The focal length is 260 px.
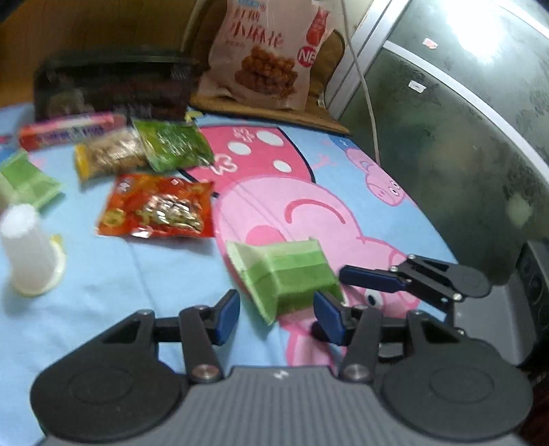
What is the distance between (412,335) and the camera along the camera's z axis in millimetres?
69

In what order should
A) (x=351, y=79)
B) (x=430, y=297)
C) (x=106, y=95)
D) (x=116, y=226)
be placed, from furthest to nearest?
(x=351, y=79), (x=106, y=95), (x=430, y=297), (x=116, y=226)

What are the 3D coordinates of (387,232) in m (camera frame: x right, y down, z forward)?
(0.133, -0.004, 0.300)

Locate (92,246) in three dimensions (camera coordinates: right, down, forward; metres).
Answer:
(-0.127, 0.007, 0.138)

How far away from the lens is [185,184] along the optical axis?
0.656 feet

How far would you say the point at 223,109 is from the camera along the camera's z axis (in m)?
0.34

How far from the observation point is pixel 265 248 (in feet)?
0.56

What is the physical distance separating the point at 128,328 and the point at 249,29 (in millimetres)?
429

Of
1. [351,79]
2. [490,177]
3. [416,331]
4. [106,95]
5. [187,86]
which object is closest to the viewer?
[416,331]

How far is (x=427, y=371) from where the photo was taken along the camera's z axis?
0.161 ft

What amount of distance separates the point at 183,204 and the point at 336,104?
22.06 inches

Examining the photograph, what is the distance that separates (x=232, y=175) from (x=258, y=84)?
237 mm

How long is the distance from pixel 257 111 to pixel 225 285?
308mm

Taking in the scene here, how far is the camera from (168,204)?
17.6 centimetres

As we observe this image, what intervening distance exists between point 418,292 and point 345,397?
0.17 meters

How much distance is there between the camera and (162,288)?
0.14 m

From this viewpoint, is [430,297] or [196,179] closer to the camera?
[430,297]

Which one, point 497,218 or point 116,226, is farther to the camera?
point 497,218

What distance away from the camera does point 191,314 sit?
94 millimetres

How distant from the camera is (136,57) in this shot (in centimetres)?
18.7

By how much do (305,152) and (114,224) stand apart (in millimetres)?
275

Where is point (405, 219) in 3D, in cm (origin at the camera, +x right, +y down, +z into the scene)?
(18.6, -2.5, 35.0)

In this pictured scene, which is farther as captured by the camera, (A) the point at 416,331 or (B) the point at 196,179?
(B) the point at 196,179
